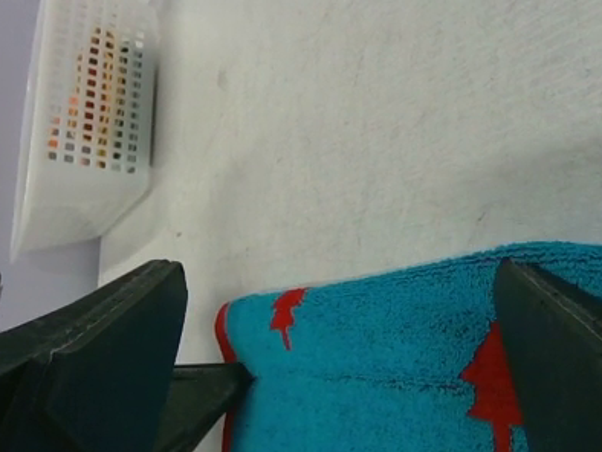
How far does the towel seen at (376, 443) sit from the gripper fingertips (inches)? The gap is 3.0 in.
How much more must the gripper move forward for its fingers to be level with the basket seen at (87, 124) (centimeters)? That'd be 30.1 cm.
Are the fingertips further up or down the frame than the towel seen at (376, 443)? In the frame, the fingertips appear further up.
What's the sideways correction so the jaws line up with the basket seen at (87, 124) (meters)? From here, 0.218 m left.
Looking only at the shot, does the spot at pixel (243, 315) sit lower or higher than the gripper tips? The spot at pixel (243, 315) is lower in the shot.
